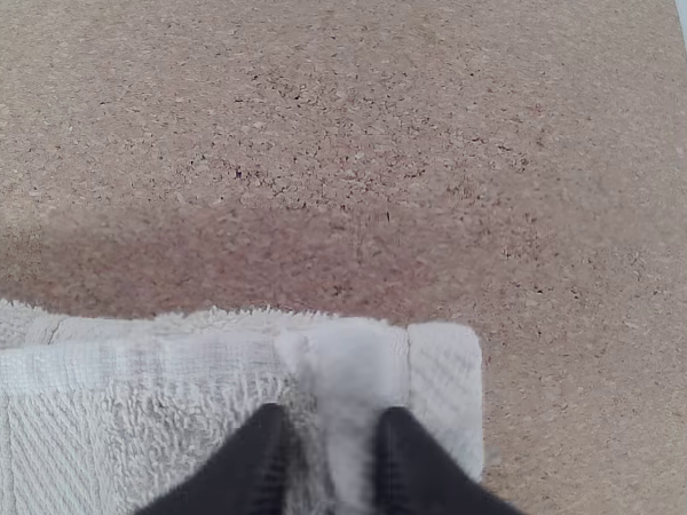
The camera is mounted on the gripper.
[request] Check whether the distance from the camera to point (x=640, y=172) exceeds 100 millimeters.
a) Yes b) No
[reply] a
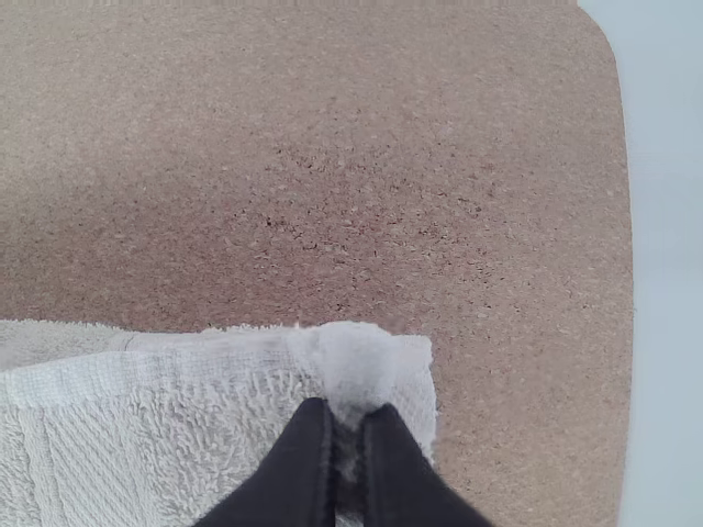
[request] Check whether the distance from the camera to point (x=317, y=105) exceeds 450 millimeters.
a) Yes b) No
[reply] b
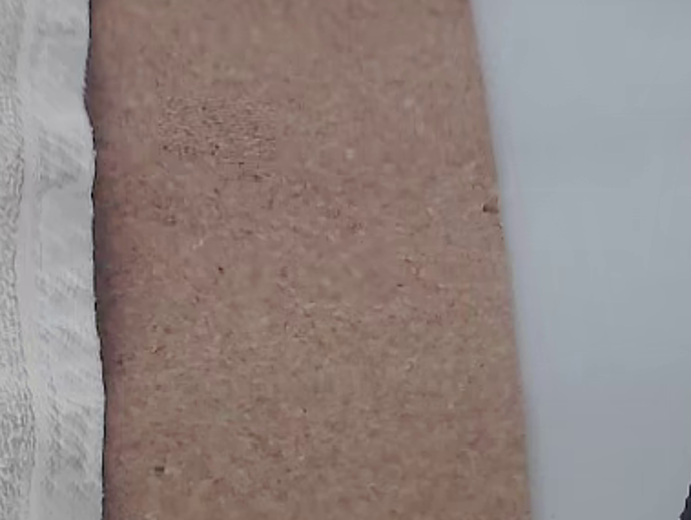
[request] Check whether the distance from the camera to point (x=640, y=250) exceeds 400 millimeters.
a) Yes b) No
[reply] b
